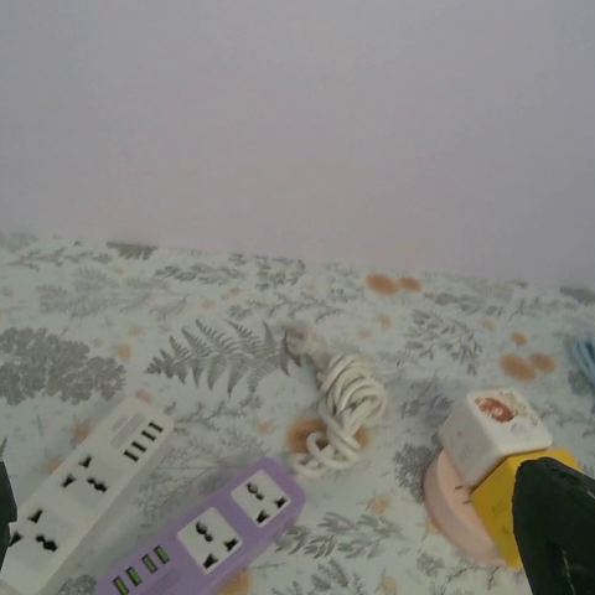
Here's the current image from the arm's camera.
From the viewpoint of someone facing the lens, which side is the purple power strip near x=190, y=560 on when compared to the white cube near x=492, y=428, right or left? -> right
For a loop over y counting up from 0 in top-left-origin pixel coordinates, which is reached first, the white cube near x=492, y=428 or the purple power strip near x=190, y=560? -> the white cube
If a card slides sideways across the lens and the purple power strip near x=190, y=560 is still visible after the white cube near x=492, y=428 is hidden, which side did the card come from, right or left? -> right
